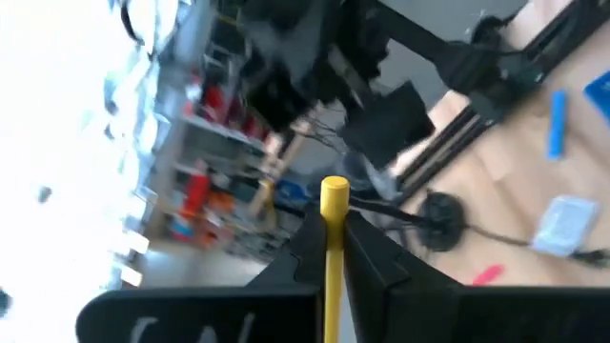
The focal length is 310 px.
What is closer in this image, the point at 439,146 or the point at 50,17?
the point at 439,146

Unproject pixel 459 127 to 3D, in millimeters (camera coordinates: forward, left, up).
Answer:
(696, -345, 107)

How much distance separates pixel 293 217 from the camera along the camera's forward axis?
3316 mm

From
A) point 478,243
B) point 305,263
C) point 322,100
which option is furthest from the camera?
point 478,243

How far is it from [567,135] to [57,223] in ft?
14.874

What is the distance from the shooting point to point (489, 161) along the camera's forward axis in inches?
23.98

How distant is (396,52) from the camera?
2.723 m

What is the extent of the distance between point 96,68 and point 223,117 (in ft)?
5.877

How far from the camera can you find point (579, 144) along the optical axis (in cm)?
47.1

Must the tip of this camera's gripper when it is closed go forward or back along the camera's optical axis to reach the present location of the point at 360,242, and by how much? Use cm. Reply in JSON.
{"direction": "back", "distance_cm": 3.0}

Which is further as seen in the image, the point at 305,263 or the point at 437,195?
the point at 437,195

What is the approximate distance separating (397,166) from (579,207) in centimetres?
45.8

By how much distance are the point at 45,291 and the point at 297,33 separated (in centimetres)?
462.0

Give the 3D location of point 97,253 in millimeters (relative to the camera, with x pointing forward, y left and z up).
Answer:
(3972, 2728, -1036)

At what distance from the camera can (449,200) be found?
645 millimetres

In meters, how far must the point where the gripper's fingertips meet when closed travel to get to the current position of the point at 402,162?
0.794

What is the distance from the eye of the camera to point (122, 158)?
4.043 meters

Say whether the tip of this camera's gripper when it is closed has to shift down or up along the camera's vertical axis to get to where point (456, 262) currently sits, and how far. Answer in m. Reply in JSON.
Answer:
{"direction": "down", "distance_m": 0.156}

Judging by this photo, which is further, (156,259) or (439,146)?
(156,259)

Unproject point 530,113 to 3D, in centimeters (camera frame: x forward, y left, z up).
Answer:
(56.0, -40.8, 11.1)

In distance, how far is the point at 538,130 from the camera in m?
0.537

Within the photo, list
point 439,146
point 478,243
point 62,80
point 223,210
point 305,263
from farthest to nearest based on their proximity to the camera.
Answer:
1. point 62,80
2. point 223,210
3. point 439,146
4. point 478,243
5. point 305,263

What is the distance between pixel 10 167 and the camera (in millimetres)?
3094

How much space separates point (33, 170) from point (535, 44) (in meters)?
4.321

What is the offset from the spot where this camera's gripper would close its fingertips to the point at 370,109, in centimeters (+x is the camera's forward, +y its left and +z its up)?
(10.8, -3.4, 6.5)

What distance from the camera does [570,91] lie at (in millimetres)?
506

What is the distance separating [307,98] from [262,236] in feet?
10.277
